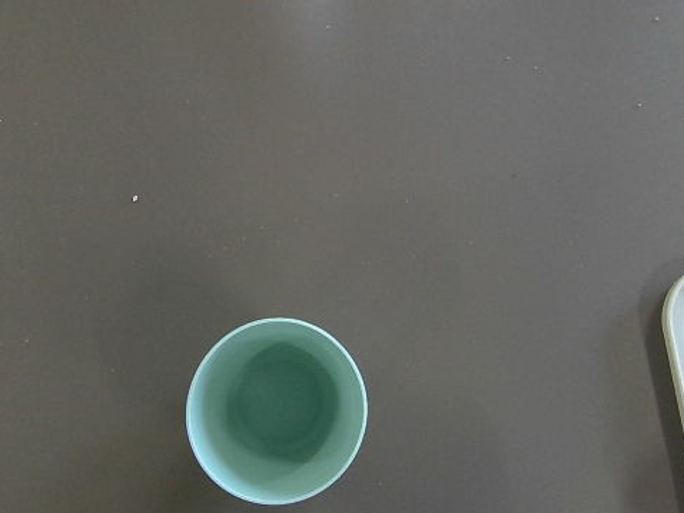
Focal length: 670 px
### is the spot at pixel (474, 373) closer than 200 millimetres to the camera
No

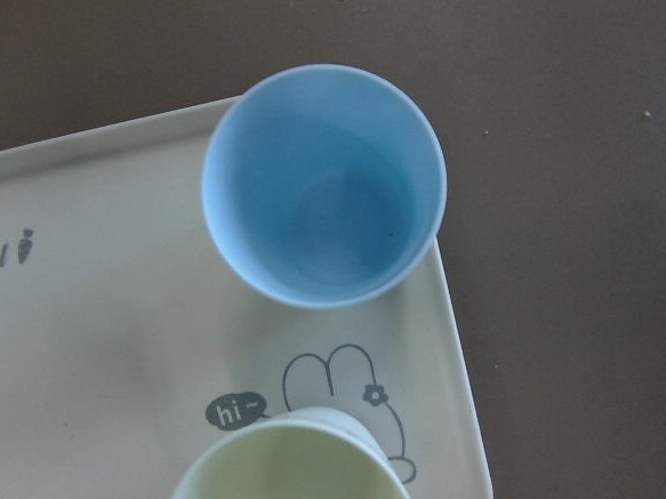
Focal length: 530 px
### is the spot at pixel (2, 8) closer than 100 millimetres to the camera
No

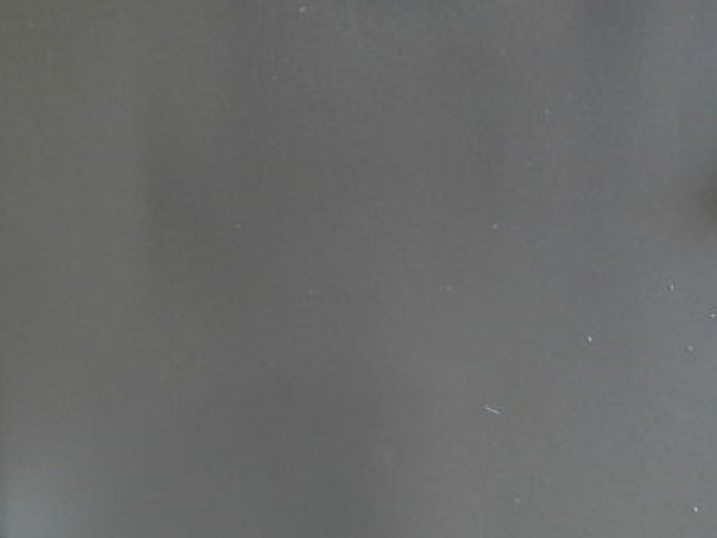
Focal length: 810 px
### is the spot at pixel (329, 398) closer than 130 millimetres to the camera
No

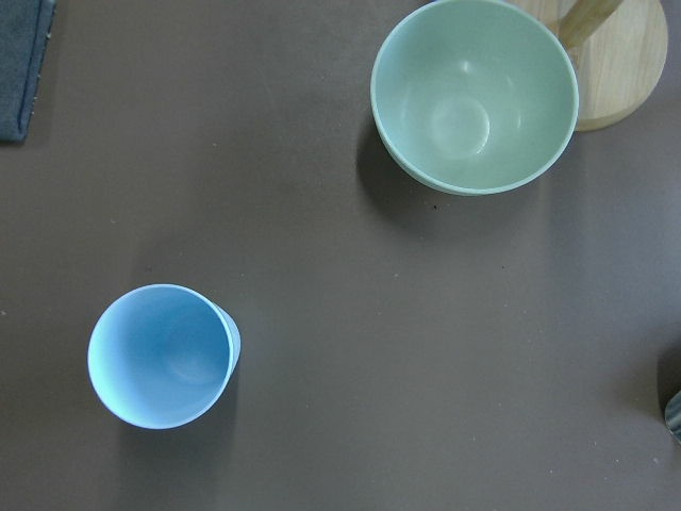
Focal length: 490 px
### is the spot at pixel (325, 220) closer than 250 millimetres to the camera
No

